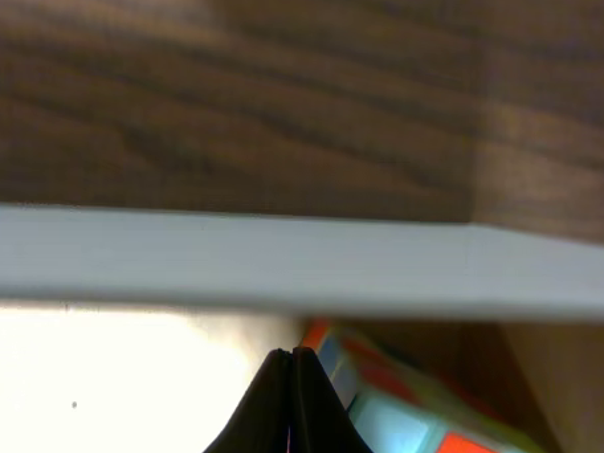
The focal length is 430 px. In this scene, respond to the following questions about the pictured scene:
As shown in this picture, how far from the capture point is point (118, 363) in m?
0.138

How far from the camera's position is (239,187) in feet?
0.460

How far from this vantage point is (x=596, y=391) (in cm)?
16.1

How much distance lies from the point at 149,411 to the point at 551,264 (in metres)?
0.148

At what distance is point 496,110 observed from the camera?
149 millimetres

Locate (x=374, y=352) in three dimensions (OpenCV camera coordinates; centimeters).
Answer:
(2.4, 4.2, 14.4)

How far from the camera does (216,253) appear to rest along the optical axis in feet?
0.460

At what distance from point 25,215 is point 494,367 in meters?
0.166

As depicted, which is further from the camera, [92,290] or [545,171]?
[545,171]

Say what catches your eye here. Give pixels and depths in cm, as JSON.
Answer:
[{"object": "container wall", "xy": [265, 258], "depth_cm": 14.3}]

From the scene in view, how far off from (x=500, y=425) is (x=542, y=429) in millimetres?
23

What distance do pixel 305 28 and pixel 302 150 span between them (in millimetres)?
39

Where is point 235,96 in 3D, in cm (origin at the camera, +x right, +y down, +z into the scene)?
(-2.2, -4.2, 13.8)

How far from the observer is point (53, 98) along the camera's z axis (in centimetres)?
13.1

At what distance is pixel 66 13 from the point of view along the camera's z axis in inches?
5.11

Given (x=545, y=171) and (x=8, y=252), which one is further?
(x=545, y=171)

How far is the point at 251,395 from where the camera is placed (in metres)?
0.074
